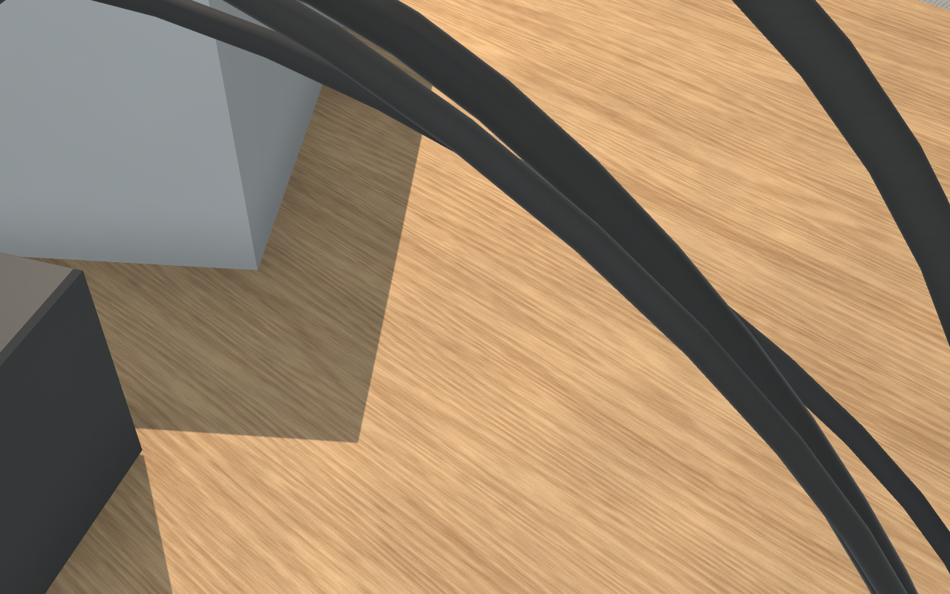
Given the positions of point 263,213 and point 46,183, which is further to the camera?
point 263,213

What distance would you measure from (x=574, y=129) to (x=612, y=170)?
4.4 cm

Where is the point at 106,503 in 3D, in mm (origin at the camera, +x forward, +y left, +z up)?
(424, 147, -82)

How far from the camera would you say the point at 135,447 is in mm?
438

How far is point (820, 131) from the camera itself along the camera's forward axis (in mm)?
621

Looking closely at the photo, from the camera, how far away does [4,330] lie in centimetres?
35.1

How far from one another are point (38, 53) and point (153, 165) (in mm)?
68

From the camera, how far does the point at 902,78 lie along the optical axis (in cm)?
66.4

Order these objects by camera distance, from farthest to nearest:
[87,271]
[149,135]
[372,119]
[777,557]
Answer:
[372,119]
[87,271]
[149,135]
[777,557]

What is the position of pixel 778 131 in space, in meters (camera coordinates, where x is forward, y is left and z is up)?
(0.621, -0.177, 0.096)

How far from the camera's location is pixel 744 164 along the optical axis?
0.597m

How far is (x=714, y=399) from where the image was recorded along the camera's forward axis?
0.468 m

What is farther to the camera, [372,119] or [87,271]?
[372,119]

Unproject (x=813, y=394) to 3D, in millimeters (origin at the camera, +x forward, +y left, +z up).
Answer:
(261, -83, -24)

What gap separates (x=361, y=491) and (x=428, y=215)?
0.592 feet

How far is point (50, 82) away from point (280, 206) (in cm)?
14.0

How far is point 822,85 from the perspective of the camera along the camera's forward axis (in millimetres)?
204

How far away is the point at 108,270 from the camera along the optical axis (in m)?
0.530

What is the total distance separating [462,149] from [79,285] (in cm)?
26.1

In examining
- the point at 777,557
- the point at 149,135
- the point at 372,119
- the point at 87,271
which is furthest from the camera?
the point at 372,119

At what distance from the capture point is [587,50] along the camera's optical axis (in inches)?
27.11

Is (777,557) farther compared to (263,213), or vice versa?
(263,213)

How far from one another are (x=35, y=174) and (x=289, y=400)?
0.165m
